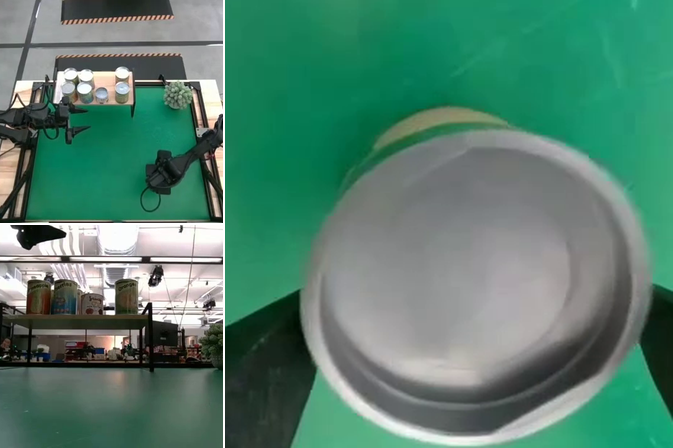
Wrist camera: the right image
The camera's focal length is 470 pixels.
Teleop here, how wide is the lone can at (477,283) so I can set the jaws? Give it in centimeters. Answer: 6 cm
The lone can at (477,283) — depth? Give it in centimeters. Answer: 10 cm
